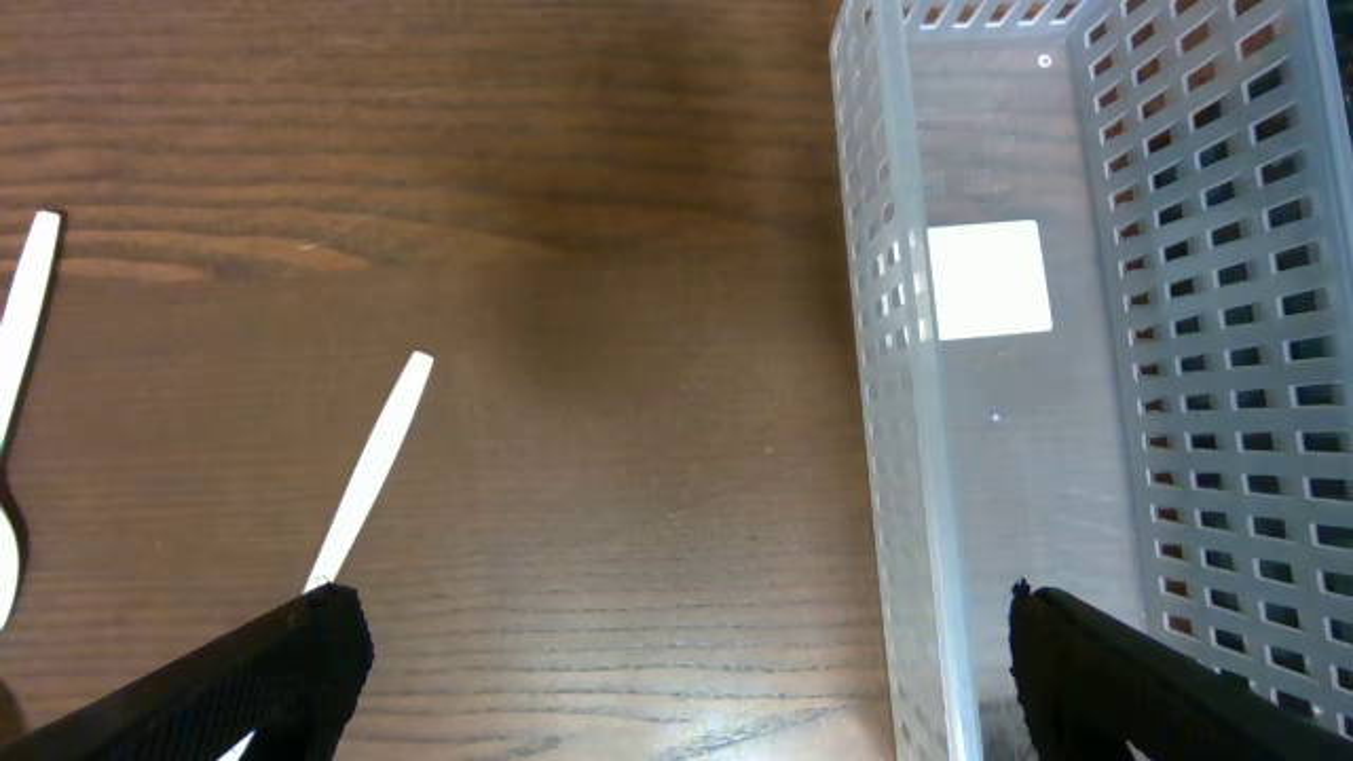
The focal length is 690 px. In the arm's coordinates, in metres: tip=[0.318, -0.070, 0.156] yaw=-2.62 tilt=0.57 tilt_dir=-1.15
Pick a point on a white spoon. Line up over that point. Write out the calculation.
White spoon: at (22, 320)
Going straight down, the gripper lands at: (650, 519)
Offset right in the picture ≈ -0.236 m
Offset up in the picture ≈ 0.072 m
Picture right, in the arm's axes = (cos(yaw), sin(yaw)) = (cos(-2.62), sin(-2.62)) = (-0.867, -0.498)
Picture up, in the arm's axes = (-sin(yaw), cos(yaw)) = (0.498, -0.867)
Move = offset right × picture right + offset up × picture up = -0.236 × (-0.867, -0.498) + 0.072 × (0.498, -0.867) = (0.240, 0.055) m
Target = tip + move = (0.318, -0.070) + (0.240, 0.055) = (0.558, -0.015) m
Distance to move = √(0.240² + 0.055²) = 0.246 m
Lined up to begin with (within 0.02 m)? 0.246 ≥ 0.02, so no
